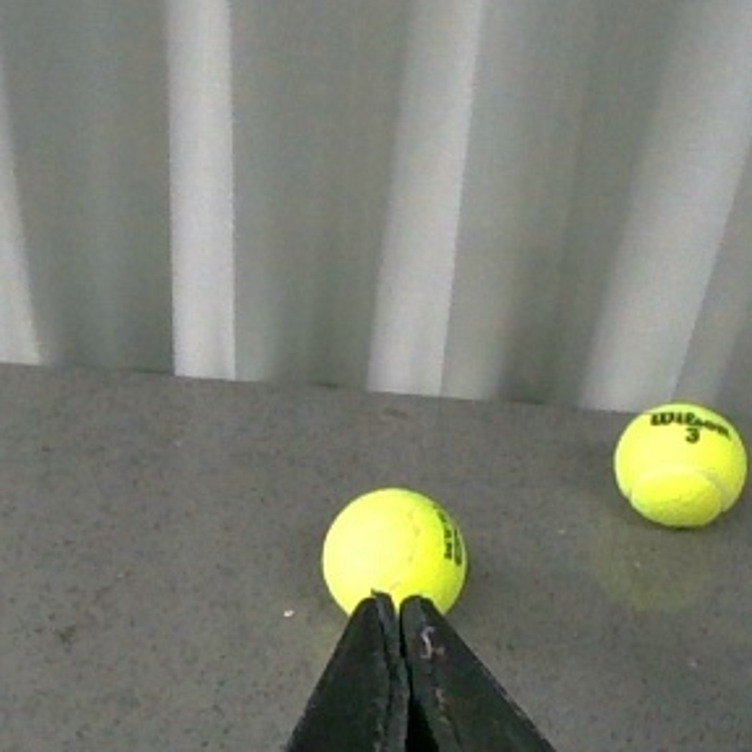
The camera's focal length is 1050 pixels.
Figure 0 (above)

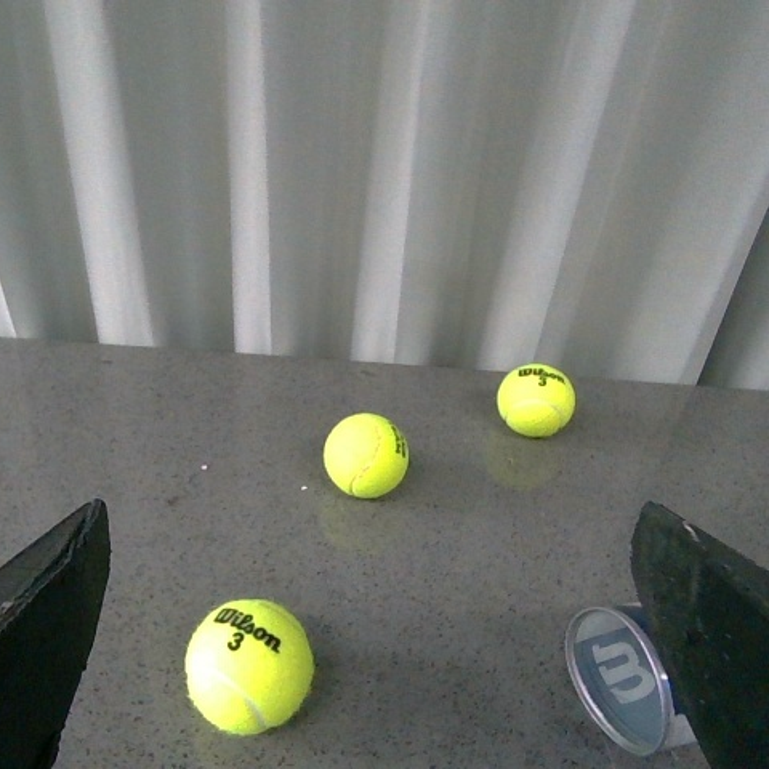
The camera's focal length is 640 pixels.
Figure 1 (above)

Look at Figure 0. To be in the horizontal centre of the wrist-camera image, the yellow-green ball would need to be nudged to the left.
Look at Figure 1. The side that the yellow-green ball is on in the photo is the left.
